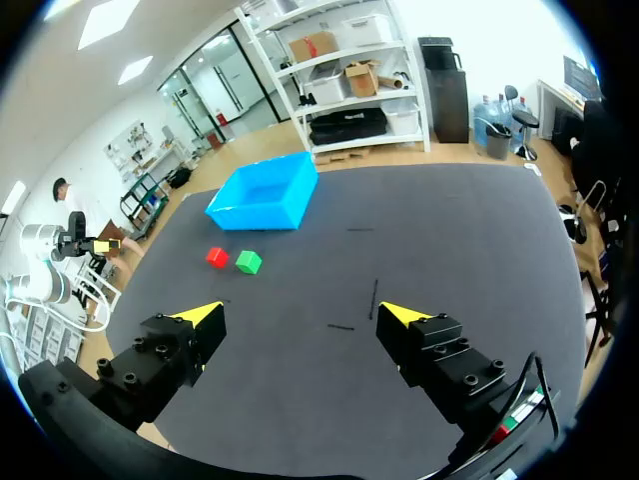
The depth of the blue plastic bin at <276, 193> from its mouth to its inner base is 72 mm.
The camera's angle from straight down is 44°.
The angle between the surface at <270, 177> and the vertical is 6°.
